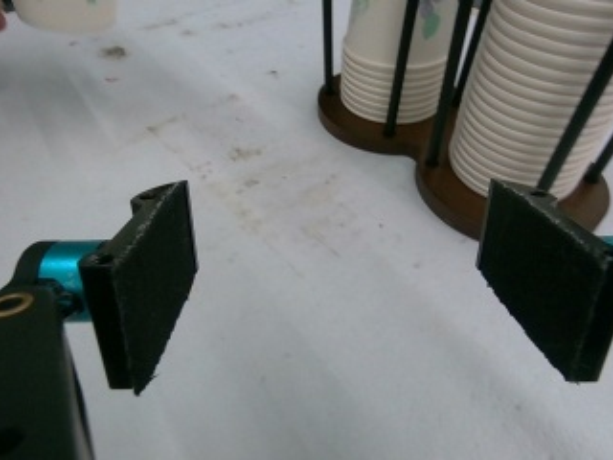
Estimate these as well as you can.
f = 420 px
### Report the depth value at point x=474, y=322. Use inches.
approx. 7.3 inches

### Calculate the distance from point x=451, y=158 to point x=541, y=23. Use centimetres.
approx. 9.0 centimetres

